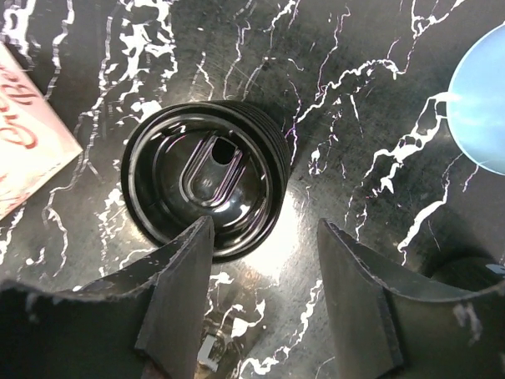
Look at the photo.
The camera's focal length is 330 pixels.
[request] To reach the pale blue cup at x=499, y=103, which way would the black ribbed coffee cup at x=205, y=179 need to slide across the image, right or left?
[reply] Right.
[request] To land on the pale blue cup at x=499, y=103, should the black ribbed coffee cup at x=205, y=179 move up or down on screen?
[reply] Up.
